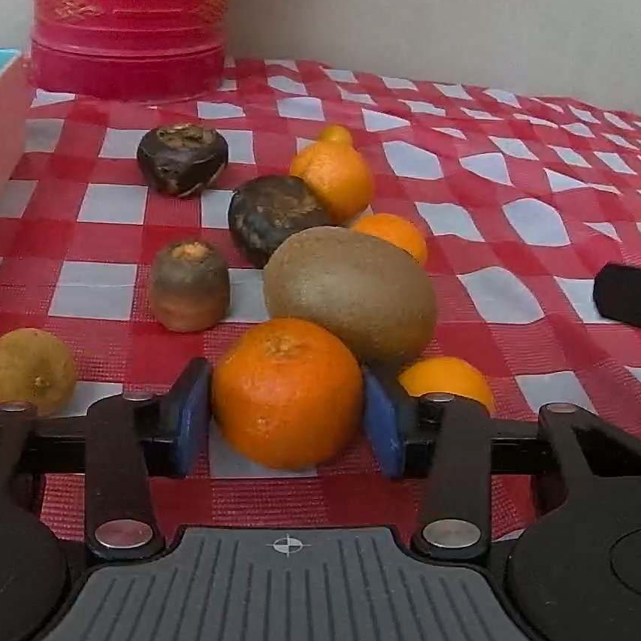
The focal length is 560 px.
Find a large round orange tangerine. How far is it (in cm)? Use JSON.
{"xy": [287, 393], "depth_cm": 13.6}
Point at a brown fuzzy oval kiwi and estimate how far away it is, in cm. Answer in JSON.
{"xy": [350, 294], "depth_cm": 15.9}
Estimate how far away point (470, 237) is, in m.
0.27
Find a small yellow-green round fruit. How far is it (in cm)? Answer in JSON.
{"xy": [31, 369], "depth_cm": 13.8}
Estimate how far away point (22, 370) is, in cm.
13.6
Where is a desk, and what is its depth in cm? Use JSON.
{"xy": [550, 201], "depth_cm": 32.5}
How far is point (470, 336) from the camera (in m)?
0.21
